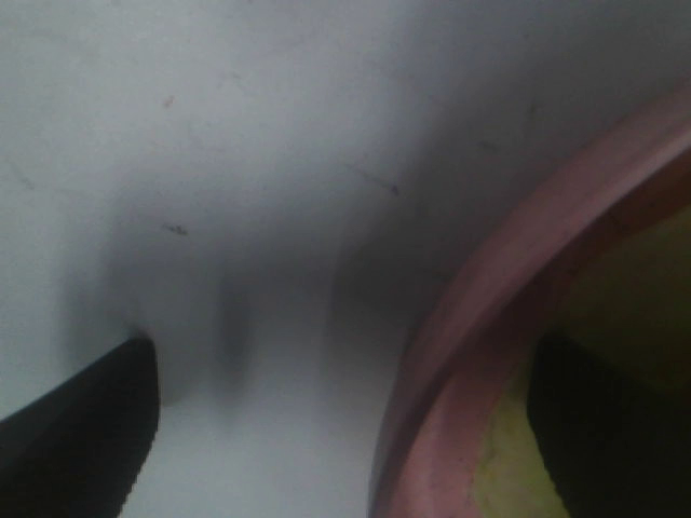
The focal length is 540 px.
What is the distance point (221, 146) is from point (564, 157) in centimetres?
6.8

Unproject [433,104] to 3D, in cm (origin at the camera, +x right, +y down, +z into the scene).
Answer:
(1.7, -2.5, 10.3)

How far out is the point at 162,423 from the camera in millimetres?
129

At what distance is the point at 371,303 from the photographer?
4.71 inches

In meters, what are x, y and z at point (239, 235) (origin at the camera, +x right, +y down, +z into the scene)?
(-0.022, 0.000, 0.111)

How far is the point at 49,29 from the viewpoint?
93 millimetres

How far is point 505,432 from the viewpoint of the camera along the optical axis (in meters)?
0.122

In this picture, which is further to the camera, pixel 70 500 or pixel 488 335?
pixel 488 335

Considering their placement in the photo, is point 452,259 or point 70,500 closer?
point 70,500

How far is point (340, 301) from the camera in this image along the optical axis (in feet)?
0.390

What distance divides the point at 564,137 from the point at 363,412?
7.8cm

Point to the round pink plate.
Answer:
(486, 313)

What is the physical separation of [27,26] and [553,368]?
116 mm

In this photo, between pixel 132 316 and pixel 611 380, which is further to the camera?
pixel 132 316

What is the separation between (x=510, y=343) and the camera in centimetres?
11.2

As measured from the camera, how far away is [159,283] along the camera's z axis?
114mm

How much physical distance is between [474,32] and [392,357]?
0.236 ft

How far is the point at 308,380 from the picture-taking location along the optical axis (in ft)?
0.418
